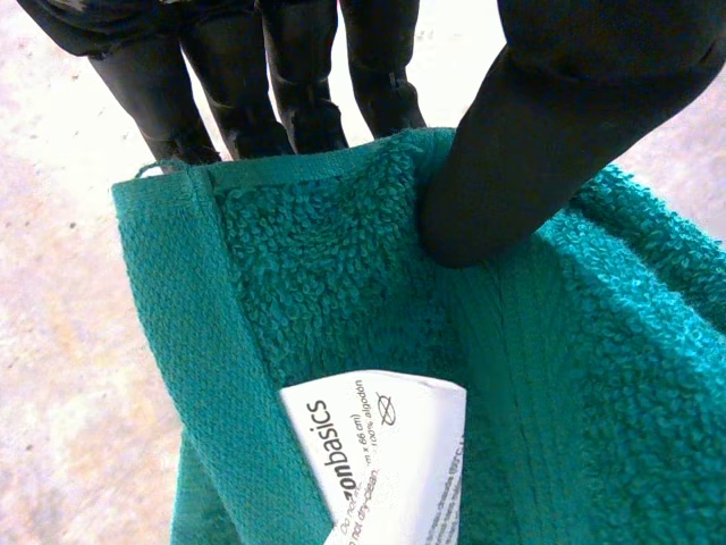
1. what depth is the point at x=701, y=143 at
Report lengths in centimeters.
approximately 102.3cm
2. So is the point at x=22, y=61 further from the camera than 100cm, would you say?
no
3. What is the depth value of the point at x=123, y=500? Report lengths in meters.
approximately 0.609m
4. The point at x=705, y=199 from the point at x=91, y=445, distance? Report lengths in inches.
approximately 49.8in
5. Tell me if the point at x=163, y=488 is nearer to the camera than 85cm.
yes
